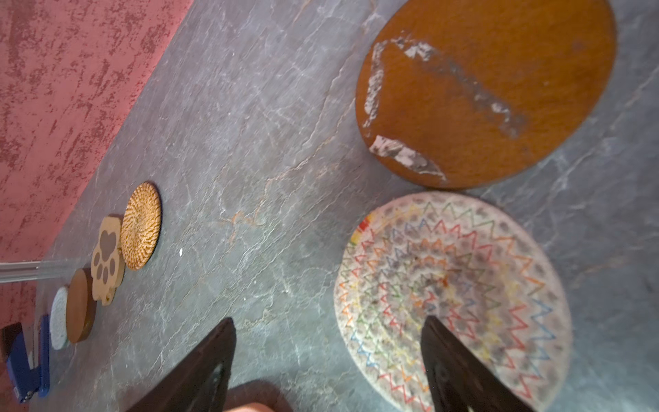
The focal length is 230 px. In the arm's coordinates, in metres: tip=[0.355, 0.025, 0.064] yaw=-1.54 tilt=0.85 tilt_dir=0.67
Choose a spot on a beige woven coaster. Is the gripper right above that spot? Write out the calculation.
Beige woven coaster: pixel (453, 296)
Spot straight below the gripper: (369, 306)
Error right in the picture ≈ 0.043 m
Error up in the picture ≈ 0.009 m
Picture right, in the arm's axes = (cos(yaw), sin(yaw)) = (cos(-1.54), sin(-1.54)) = (0.031, -1.000)
Picture up, in the arm's axes = (-sin(yaw), cos(yaw)) = (1.000, 0.031)
Move = error right * picture right + error up * picture up = 0.043 * (0.031, -1.000) + 0.009 * (1.000, 0.031) = (0.010, -0.043) m
New position = tip + move = (0.355, 0.025) + (0.010, -0.043) = (0.365, -0.018) m
Distance to move = sqrt(0.010^2 + (-0.043)^2) = 0.044 m
Lined up (within 0.02 m)? 0.044 >= 0.02, so no
